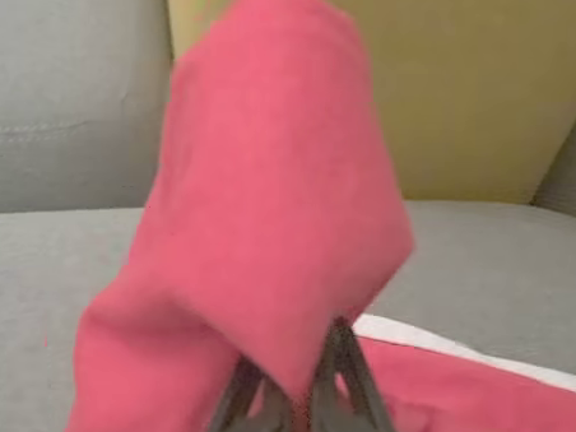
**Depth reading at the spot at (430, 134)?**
around 45.6 cm

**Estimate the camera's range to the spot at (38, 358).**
around 29.4 cm

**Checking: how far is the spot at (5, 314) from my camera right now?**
around 31.4 cm

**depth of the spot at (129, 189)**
around 51.1 cm

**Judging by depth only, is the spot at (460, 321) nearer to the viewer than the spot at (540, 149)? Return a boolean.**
true

